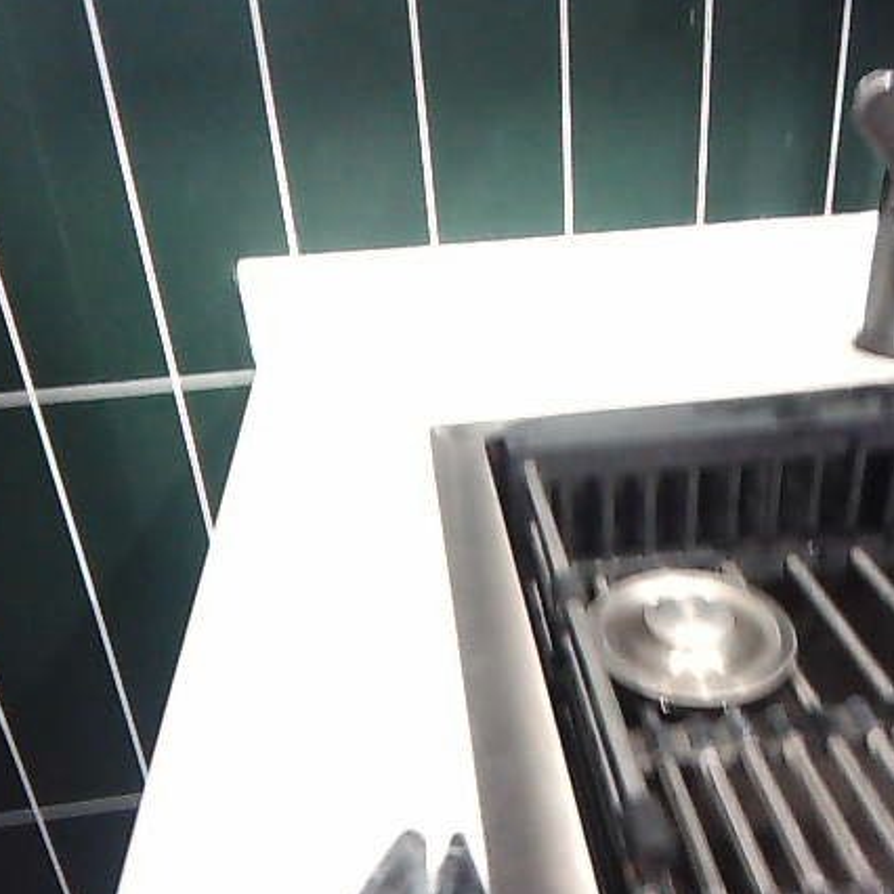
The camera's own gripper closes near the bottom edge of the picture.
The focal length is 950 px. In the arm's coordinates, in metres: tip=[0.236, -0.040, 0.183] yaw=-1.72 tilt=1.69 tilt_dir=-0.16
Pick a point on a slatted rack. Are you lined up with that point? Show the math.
Slatted rack: at (844, 756)
Where the gripper would land if lowered straight down: below the picture
Gap right in the picture ≈ 0.113 m
Gap up in the picture ≈ 0.210 m
Picture right, in the arm's axes = (cos(yaw), sin(yaw)) = (cos(-1.72), sin(-1.72)) = (-0.149, -0.989)
Picture up, in the arm's axes = (-sin(yaw), cos(yaw)) = (0.989, -0.149)
Move = gap right × picture right + gap up × picture up = 0.113 × (-0.149, -0.989) + 0.210 × (0.989, -0.149) = (0.191, -0.143) m
Goal = tip + move = (0.236, -0.040) + (0.191, -0.143) = (0.427, -0.183) m
Length of the move = √(0.191² + (-0.143)²) = 0.239 m
Lined up (within 0.02 m)? 0.239 ≥ 0.02, so no
